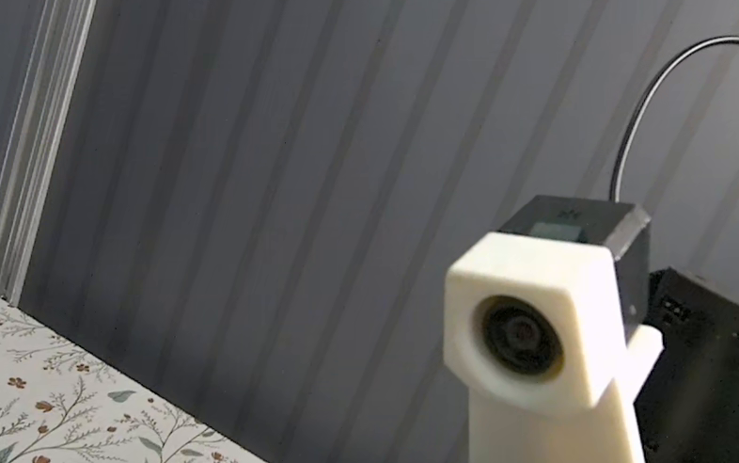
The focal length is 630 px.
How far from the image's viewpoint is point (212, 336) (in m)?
0.71

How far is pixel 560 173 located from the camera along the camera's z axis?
60.4 centimetres

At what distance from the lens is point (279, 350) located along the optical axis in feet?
2.27

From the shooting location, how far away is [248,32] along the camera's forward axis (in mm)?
659

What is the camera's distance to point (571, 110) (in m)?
0.59

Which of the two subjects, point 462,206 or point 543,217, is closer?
point 543,217

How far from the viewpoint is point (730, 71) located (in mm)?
564

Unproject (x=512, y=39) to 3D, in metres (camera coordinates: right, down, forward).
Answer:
(0.131, -0.164, 0.600)

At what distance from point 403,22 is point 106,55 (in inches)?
13.25

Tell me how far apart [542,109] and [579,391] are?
502 mm

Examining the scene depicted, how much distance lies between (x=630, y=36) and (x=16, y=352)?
655mm

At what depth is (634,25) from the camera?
576 millimetres

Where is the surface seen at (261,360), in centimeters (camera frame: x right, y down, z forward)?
(-12.1, 13.6, 69.8)

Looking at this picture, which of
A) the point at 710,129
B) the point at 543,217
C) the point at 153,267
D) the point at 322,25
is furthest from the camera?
the point at 153,267

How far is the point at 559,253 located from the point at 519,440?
0.05 meters

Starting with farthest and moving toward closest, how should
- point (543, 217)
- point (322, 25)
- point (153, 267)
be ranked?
point (153, 267), point (322, 25), point (543, 217)

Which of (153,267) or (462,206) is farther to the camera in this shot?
(153,267)

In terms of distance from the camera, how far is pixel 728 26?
1.841ft

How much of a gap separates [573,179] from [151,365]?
19.86 inches

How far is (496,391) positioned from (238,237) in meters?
0.57

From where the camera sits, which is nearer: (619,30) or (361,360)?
(619,30)

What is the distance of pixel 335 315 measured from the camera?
0.67 metres

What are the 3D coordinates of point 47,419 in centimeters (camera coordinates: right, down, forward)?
(-29.7, 16.2, 56.3)
